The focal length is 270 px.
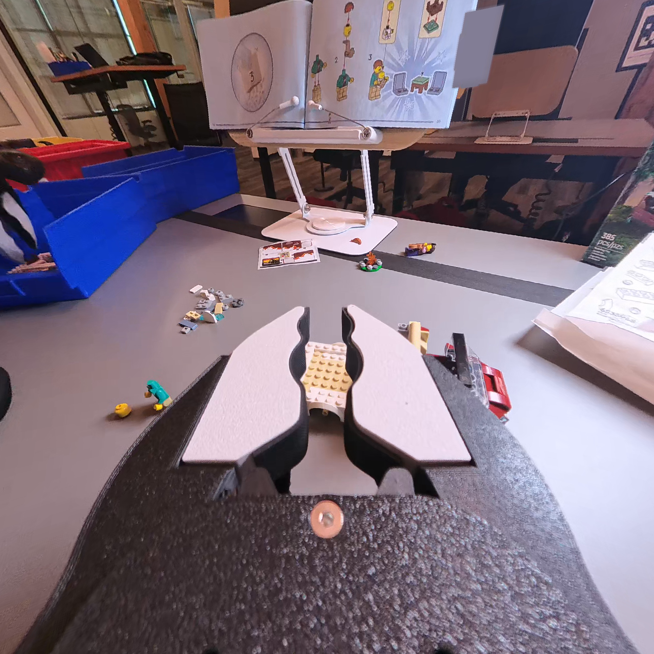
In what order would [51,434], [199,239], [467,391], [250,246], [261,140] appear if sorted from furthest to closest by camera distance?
1. [199,239]
2. [250,246]
3. [261,140]
4. [51,434]
5. [467,391]

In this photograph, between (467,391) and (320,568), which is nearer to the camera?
(320,568)

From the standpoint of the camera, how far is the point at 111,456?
0.213 metres

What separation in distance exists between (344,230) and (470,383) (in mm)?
393

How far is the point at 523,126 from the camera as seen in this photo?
1315mm

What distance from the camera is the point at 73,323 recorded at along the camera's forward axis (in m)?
0.350

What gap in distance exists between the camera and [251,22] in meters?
0.363

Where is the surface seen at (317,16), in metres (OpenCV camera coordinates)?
(-0.011, -0.371, 0.327)

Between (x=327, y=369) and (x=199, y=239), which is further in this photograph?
(x=199, y=239)

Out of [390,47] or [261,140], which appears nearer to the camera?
[390,47]

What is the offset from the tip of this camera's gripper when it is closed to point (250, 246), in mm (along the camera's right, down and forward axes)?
(-135, -134, 343)

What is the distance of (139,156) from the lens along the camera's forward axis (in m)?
0.704

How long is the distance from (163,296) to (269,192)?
2.434m

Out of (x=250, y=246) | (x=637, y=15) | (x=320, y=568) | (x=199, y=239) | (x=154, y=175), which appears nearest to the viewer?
(x=320, y=568)

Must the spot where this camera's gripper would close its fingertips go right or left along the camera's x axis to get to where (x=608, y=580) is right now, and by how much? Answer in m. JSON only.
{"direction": "right", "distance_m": 0.149}

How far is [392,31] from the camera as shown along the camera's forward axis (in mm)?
303

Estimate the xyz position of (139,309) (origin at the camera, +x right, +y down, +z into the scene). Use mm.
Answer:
(-247, -23, 362)

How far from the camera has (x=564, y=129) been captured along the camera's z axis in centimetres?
133.8

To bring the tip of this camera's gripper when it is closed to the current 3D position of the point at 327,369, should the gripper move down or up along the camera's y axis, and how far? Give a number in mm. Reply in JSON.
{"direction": "down", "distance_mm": 45}

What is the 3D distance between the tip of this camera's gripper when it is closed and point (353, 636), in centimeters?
11.8

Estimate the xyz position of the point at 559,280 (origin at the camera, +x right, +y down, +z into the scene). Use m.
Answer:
(0.297, -0.059, 0.350)

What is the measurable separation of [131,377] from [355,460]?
0.283m

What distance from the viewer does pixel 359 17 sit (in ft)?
1.015

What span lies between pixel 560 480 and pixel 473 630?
204mm

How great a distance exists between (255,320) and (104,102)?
4150mm

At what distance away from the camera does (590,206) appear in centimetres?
141.8

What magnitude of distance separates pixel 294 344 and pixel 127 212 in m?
0.550
